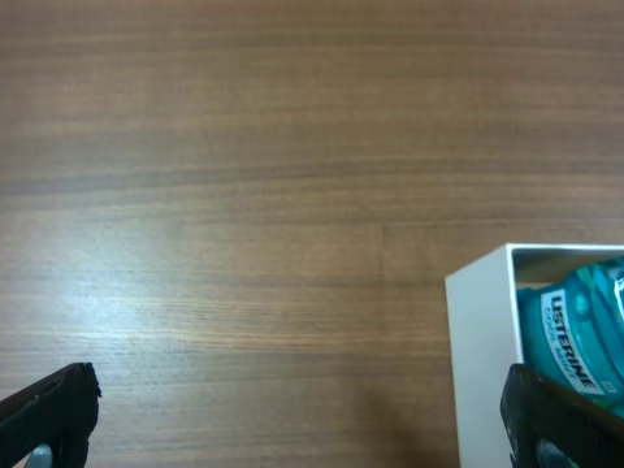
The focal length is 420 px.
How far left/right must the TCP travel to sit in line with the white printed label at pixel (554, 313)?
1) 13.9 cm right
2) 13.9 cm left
1
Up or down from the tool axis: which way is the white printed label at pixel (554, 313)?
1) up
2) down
2
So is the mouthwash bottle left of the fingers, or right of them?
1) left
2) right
2
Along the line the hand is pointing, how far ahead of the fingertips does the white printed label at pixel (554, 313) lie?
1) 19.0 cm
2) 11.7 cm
2
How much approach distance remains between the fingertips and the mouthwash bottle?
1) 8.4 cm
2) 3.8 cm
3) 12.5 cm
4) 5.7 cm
1
